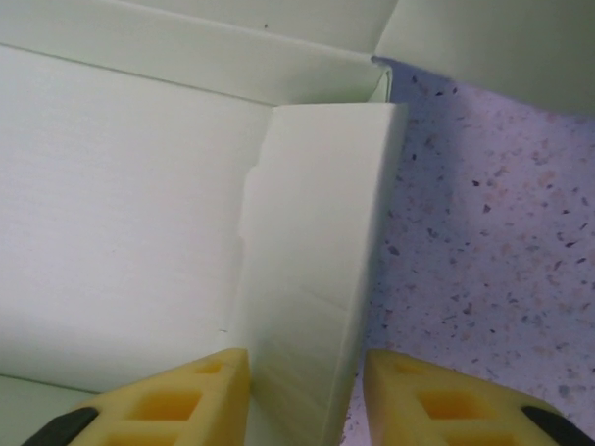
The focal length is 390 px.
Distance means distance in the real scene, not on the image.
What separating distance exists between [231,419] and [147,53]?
0.091 metres

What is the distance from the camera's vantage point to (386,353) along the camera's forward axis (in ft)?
0.282

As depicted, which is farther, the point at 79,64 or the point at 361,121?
the point at 79,64

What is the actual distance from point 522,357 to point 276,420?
0.282 ft

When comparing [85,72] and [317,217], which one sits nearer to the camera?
[317,217]

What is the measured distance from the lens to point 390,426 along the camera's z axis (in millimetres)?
67

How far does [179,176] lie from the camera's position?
11.5 cm

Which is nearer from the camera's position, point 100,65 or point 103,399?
point 103,399

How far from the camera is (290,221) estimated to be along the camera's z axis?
3.68 inches

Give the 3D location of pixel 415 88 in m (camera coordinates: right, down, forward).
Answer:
(0.035, -0.040, 0.113)

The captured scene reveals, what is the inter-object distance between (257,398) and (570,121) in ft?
0.393

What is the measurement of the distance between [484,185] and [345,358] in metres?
0.074

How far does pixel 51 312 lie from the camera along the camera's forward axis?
0.390 feet

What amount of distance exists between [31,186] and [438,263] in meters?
0.126

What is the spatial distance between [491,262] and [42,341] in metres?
0.143

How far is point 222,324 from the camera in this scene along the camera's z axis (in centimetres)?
12.0

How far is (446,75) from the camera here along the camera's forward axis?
4.43 inches

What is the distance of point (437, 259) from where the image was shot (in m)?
0.119

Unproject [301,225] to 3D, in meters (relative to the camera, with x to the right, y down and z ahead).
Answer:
(0.001, 0.001, 0.089)

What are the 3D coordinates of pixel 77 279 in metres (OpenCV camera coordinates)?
(-0.068, 0.018, 0.118)

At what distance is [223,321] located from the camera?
12.0 cm
